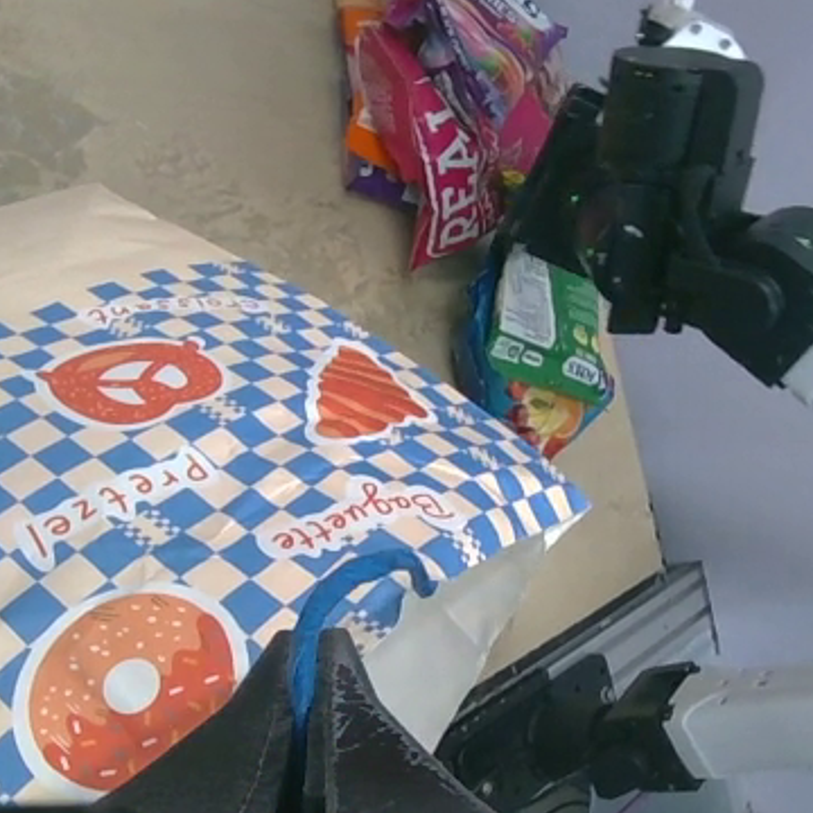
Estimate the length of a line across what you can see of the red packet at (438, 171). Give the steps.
Real size ≈ 14.6 cm
Opposite edges: (401, 36), (460, 250)
Apparent size = sqrt((460 - 401)^2 + (250 - 36)^2) = 222 px
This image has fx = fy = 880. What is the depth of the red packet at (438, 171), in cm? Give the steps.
Distance = focal length * real size / apparent size = 880 * 14.6 / 222 = 57.9 cm
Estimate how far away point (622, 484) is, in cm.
84.3
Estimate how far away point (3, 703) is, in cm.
18.1
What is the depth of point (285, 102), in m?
0.61
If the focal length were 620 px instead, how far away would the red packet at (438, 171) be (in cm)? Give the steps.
Distance = focal length * real size / apparent size = 620 * 14.6 / 222 = 40.8 cm
